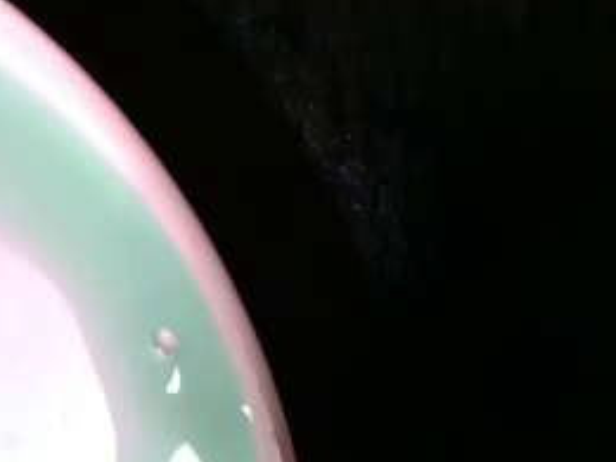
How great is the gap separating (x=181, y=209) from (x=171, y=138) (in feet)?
0.034

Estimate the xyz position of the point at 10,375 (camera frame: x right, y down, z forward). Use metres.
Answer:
(-0.045, 0.022, 0.113)

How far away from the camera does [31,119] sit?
108 mm

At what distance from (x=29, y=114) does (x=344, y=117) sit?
44 millimetres

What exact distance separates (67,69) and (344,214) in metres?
0.043

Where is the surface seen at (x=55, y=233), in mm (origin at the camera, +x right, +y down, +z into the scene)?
(-36, 0, 109)

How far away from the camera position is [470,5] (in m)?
0.100

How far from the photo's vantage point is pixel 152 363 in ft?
0.353

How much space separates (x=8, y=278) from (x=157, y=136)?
0.031 meters

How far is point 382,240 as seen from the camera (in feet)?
0.336

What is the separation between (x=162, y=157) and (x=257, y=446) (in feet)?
0.139

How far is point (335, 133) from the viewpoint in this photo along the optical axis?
104 millimetres

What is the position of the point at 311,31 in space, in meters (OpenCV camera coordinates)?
(0.000, -0.026, 0.105)

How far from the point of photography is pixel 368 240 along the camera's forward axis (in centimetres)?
10.3

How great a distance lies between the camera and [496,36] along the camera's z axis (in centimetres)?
10.0

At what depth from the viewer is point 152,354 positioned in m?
0.107

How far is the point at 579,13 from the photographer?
0.098 meters
